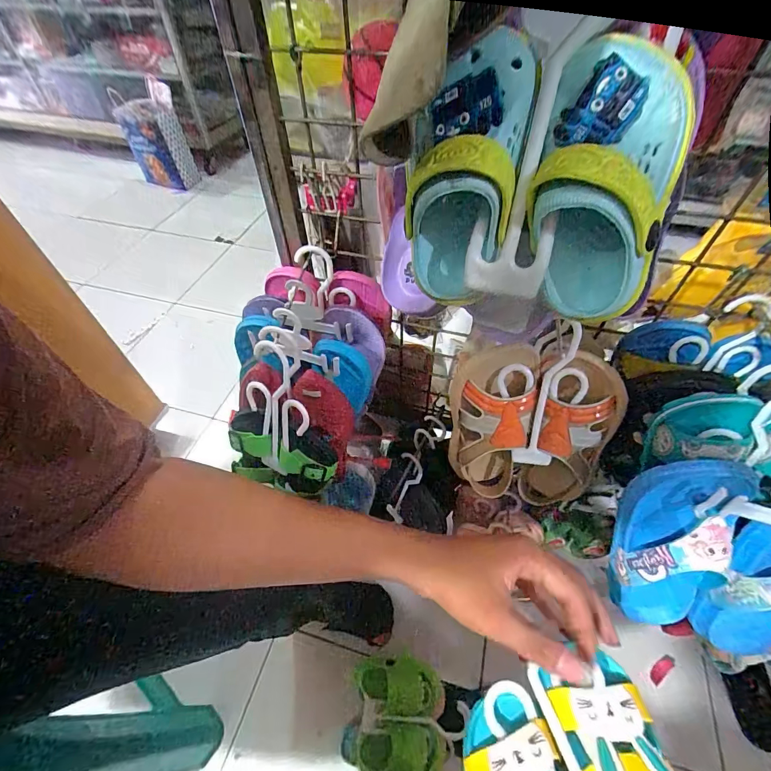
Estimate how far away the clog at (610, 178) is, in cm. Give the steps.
Opposite edges: (647, 39), (569, 319)
Real size ≈ 13.8 cm
Size in pixels = √((647 - 569)² + (319 - 39)²) = 291 px
Focal length ≈ 390 px
Distance = focal length × real size / size in pixels = 390 × 13.8 / 291 = 18.5 cm
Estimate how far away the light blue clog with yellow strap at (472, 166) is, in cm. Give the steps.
Opposite edges: (501, 25), (437, 303)
Real size ≈ 14.4 cm
Size in pixels = √((501 - 437)² + (303 - 25)²) = 285 px
Distance = focal length × real size / size in pixels = 390 × 14.4 / 285 = 19.7 cm
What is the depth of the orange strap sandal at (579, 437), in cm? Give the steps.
Opposite edges: (598, 357), (533, 506)
Real size ≈ 17.4 cm
Size in pixels = √((598 - 533)² + (506 - 357)²) = 163 px
Distance = focal length × real size / size in pixels = 390 × 17.4 / 163 = 41.6 cm
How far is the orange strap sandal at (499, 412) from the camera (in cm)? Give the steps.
Opposite edges: (498, 346), (484, 497)
Real size ≈ 17.0 cm
Size in pixels = √((498 - 484)² + (497 - 346)²) = 152 px
Distance = focal length × real size / size in pixels = 390 × 17.0 / 152 = 43.6 cm
